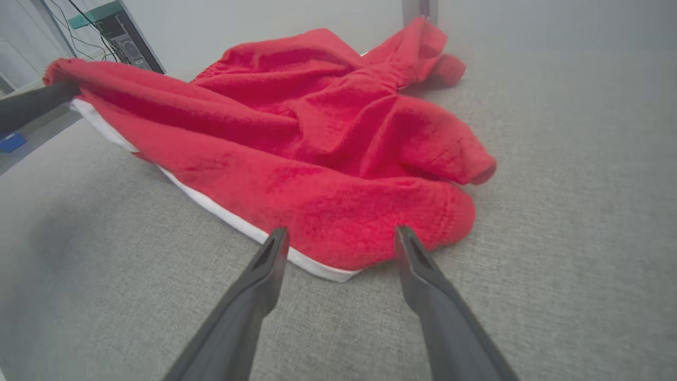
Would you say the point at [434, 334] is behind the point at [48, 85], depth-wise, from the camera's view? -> No
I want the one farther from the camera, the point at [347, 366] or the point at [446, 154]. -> point at [446, 154]
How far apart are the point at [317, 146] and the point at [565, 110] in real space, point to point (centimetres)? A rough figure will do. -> 17
